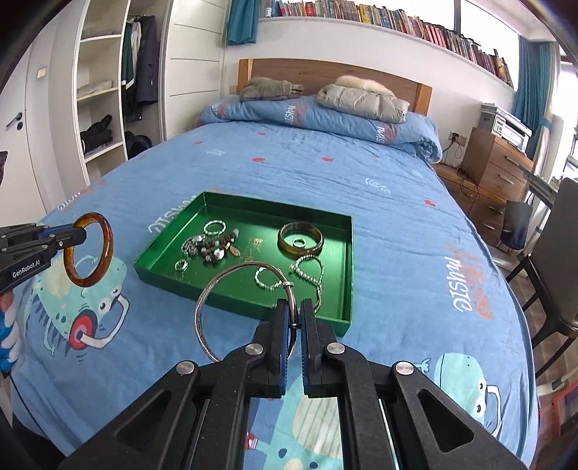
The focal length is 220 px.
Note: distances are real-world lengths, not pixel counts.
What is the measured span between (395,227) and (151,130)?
5.690 ft

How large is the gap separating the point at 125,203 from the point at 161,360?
0.433 meters

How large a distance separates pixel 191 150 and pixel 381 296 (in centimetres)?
83.4

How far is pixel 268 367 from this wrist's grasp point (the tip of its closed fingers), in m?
0.062

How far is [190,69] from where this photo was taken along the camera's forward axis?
1169mm

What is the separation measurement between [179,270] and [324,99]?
124.9 centimetres

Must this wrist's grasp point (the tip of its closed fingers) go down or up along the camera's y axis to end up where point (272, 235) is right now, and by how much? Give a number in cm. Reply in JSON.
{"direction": "up", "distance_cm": 5.5}

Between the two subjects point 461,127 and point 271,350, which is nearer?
point 271,350

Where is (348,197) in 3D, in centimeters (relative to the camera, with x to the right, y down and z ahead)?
(13.9, -12.6, 54.7)

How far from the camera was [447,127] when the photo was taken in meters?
1.309

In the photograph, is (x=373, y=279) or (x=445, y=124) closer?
(x=373, y=279)

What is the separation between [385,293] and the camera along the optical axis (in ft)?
1.018

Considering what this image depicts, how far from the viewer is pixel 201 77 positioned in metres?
1.328

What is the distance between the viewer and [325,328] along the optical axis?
91 mm

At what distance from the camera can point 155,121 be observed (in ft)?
3.954

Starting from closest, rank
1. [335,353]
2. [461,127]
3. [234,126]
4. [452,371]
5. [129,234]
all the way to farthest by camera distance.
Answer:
[335,353], [452,371], [129,234], [234,126], [461,127]

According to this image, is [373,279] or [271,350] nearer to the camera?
[271,350]

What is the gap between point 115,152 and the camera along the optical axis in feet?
3.342

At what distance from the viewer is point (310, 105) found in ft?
3.782

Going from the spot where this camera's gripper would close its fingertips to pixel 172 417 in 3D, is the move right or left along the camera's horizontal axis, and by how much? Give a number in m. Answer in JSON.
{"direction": "left", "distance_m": 0.034}

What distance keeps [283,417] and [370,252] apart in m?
0.298

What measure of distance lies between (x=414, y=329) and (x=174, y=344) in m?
0.313

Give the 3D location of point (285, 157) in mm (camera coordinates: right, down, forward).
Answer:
(-31, -310, 731)

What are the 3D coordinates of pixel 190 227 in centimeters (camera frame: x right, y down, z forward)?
(-19.1, -3.6, 37.9)

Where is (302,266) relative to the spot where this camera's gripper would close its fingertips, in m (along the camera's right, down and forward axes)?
(0.011, -0.007, 0.205)

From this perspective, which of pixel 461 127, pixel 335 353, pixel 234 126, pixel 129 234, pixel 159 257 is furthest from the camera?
pixel 461 127

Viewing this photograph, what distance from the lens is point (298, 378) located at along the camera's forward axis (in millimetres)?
211
